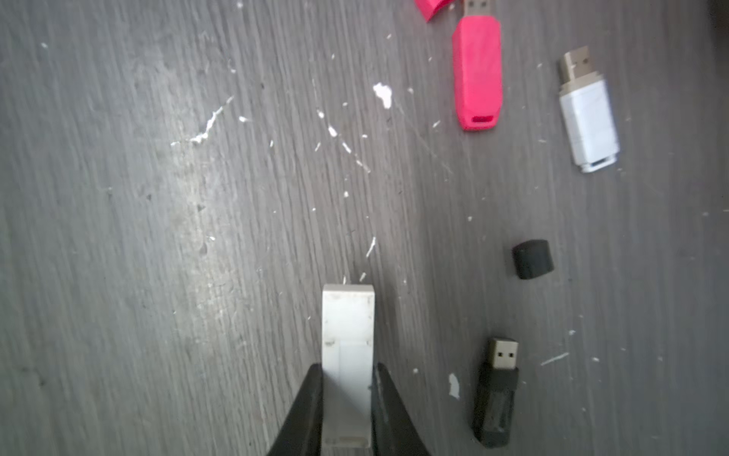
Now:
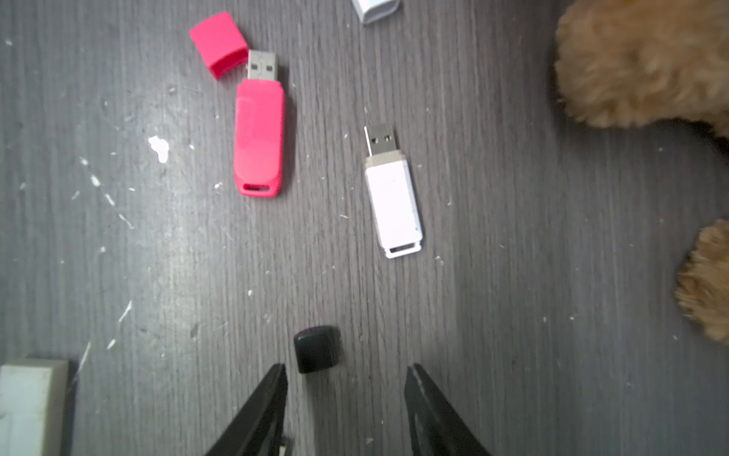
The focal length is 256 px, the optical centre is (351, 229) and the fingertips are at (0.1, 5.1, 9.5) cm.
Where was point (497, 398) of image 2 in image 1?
[670, 286]
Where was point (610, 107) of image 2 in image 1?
out of view
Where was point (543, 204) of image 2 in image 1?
[703, 111]
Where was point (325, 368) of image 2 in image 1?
[540, 275]
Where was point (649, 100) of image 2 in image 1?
out of view
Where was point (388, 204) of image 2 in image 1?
[591, 122]
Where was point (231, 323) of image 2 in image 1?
[457, 247]
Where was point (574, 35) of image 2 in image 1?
out of view
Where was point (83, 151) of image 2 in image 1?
[318, 105]
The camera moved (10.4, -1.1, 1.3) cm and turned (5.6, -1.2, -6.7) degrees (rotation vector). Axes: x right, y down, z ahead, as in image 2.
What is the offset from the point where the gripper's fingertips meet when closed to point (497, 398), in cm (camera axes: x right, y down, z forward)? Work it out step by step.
Same point in image 1: (670, 286)
Lens distortion: small
With the camera's turn undone = (670, 286) rotated by (-5.6, 1.2, 6.7) degrees = (685, 355)
Parallax in x = 685 - 497 = 188 px
Pixels from centre = 685 - 351 = 334 px
Depth = (focal length * move right - pixels from centre * move ahead) / parallax = (256 * 10.4 - 334 * 1.3) / 188 = (2662.4 - 434.2) / 188 = 2228.2 / 188 = 11.9 cm
Right of the camera: about 6.9 cm
Down from the camera: about 7.3 cm
Offset = (right, down, depth) - fingertips = (6.9, 7.3, 11.9) - (0.1, 5.1, 9.5) = (6.8, 2.2, 2.4) cm
Between the fingers? no
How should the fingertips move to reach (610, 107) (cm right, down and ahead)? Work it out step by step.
Same point in image 1: out of view, so can't triangulate
Estimated depth: about 9.2 cm
Right of the camera: about 9.4 cm
Down from the camera: about -4.1 cm
Offset = (right, down, depth) - fingertips = (9.4, -4.1, 9.2) - (0.1, 5.1, 9.5) = (9.3, -9.2, -0.3) cm
Between the fingers? no
